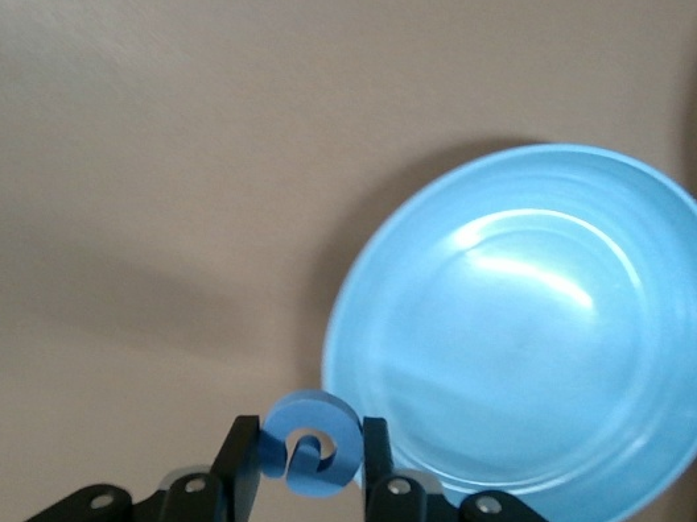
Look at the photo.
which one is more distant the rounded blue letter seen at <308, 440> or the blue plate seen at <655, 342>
blue plate
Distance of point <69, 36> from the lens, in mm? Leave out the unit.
207
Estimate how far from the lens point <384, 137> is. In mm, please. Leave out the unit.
231
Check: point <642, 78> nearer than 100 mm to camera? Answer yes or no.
no
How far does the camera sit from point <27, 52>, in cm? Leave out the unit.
21
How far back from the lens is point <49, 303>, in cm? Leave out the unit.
23
